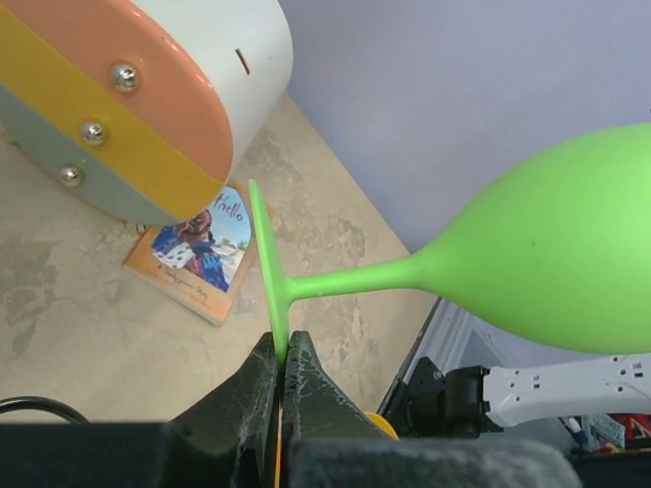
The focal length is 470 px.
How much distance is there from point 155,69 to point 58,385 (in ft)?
0.988

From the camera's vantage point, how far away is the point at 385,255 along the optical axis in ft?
2.701

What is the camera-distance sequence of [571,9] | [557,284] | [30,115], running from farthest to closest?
[571,9] → [30,115] → [557,284]

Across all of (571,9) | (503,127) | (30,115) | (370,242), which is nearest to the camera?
(30,115)

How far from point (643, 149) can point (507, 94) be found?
0.606 m

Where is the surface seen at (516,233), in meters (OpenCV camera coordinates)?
(0.058, -0.003, 0.143)

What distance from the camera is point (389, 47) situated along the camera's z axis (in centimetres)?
73.3

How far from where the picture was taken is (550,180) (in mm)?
147

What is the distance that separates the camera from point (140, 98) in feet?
1.232

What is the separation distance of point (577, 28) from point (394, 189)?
0.361 metres

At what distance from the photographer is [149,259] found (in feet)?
1.739

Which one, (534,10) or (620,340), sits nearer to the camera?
(620,340)

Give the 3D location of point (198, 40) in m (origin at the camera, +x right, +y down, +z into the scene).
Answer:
(-0.096, -0.154, 0.358)

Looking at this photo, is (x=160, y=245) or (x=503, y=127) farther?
(x=503, y=127)

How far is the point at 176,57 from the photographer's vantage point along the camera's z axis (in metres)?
0.344

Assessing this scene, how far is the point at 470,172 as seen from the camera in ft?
2.556

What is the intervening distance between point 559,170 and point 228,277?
48.4 cm

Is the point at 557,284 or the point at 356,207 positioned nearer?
the point at 557,284

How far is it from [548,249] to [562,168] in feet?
0.090

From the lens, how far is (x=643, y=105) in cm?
62.3

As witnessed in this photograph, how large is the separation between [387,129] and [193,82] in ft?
1.638

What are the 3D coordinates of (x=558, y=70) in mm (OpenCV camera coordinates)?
(315, -234, 648)

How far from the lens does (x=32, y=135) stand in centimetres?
44.3
